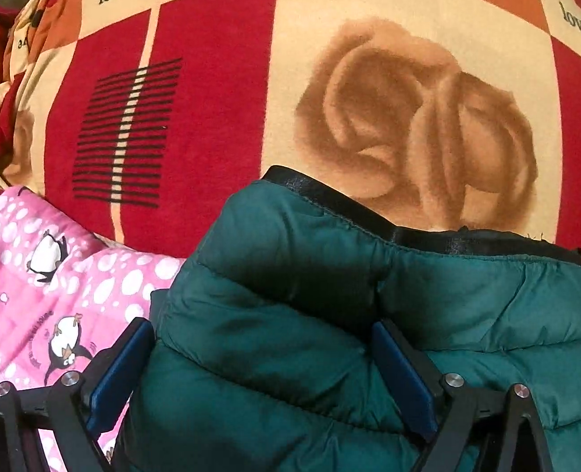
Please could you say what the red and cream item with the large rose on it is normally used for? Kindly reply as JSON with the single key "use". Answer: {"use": "covering a bed or keeping someone warm"}
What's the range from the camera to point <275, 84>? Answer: 18.0cm
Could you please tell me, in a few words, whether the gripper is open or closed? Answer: Open, with its fingers apart.
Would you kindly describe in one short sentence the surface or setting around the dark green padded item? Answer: The dark green padded item is surrounded by soft, patterned fabrics that look like bedding.
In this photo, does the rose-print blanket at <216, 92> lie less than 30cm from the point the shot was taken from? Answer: yes
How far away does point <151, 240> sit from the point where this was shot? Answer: 21.5cm
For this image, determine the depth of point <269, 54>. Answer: 17.7cm
